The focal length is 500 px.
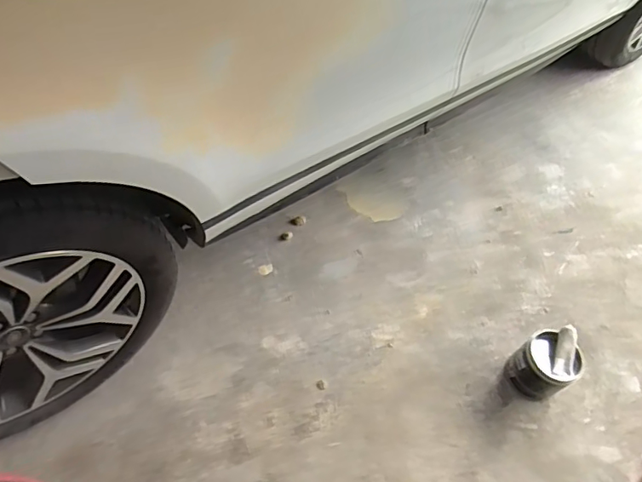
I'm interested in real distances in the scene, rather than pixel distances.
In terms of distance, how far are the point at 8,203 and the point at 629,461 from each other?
157.7 centimetres

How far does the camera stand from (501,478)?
4.338 ft

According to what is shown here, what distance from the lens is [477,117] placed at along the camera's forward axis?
209.6 centimetres

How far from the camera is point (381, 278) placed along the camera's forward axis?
1660 mm

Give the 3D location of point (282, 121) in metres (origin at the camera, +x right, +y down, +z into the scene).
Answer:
(-0.086, -0.267, 1.123)

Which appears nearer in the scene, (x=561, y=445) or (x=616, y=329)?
(x=561, y=445)

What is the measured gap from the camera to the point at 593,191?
1.88 m

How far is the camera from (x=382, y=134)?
1391 mm

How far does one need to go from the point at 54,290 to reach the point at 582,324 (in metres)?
1.49

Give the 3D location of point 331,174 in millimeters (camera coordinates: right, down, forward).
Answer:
(31, -195, 1470)

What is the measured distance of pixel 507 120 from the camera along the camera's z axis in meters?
2.10

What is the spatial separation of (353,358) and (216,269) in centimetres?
53.0

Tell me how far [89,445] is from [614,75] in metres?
2.48

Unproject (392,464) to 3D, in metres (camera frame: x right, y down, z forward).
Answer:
(0.190, 0.589, 1.329)

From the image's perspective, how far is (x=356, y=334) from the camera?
1544mm

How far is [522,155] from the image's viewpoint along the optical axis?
6.568ft

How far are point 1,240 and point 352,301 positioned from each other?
101.8cm

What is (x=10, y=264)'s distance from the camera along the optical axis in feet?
2.90

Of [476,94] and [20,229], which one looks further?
[476,94]

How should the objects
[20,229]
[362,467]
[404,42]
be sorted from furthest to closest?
[362,467], [404,42], [20,229]

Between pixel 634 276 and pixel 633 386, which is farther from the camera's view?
pixel 634 276

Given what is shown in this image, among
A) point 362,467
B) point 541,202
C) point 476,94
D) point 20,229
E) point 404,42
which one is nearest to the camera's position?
point 20,229

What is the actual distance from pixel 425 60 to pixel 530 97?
1145 millimetres
